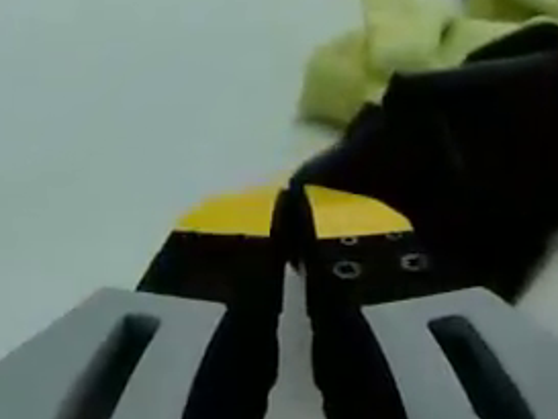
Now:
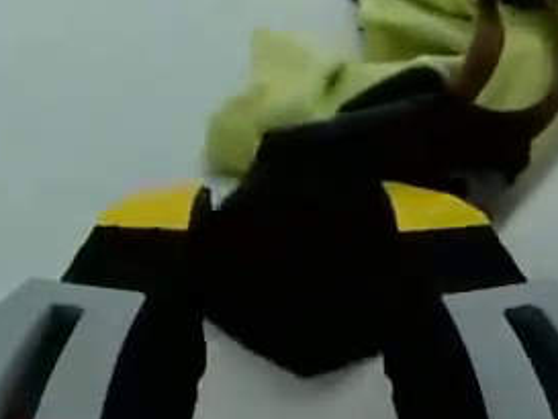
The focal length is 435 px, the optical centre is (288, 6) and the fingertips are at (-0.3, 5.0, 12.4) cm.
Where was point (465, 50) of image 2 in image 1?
out of view
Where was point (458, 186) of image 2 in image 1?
out of view
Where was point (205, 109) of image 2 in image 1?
[304, 53]
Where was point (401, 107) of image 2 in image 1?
[538, 59]
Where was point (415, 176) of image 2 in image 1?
[539, 139]
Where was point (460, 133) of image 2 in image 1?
out of view
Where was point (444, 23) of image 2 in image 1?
out of view
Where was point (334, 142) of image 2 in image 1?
[460, 92]
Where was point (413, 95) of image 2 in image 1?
[542, 53]
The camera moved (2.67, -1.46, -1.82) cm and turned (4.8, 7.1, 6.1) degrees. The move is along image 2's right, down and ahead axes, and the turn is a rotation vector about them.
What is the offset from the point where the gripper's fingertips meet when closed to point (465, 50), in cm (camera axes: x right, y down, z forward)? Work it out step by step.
Match in image 1: out of view, so can't triangulate
Estimated depth ~ 25.4 cm
Right of the camera ~ 11.0 cm
Down from the camera ~ 2.7 cm
From the fingertips = (right, down, depth) - fingertips = (11.0, 2.7, 25.4) - (-0.3, 5.0, 12.4) = (11.3, -2.3, 13.0) cm
Between the fingers? no
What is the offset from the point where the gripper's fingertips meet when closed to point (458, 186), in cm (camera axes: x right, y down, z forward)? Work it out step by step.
Match in image 1: out of view, so can't triangulate
Estimated depth ~ 16.3 cm
Right of the camera ~ 7.2 cm
Down from the camera ~ 7.6 cm
From the fingertips = (right, down, depth) - fingertips = (7.2, 7.6, 16.3) - (-0.3, 5.0, 12.4) = (7.5, 2.6, 3.9) cm
Between the fingers? no
